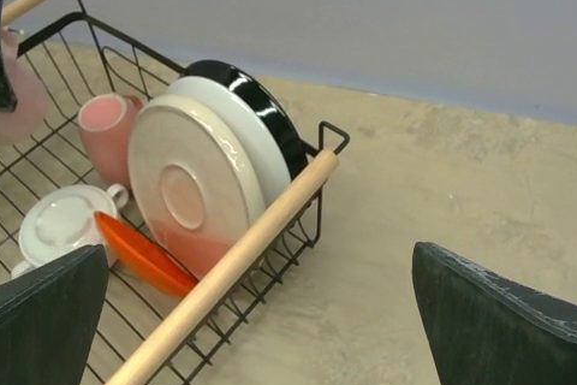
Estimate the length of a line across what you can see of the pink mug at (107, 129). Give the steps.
Physical size ≈ 10.2 cm
Opposite edges: (99, 176), (113, 94)
Size in the image = sqrt((113 - 99)^2 + (176 - 94)^2) = 83 px
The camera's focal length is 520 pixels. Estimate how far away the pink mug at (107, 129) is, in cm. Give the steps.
Depth = focal length * physical size / size in the image = 520 * 10.2 / 83 = 63.9 cm
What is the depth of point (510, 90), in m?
0.668
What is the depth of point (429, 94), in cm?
71.2
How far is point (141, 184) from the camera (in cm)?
58.7
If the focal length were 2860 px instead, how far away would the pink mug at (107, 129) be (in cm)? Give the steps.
Depth = focal length * physical size / size in the image = 2860 * 10.2 / 83 = 351.5 cm
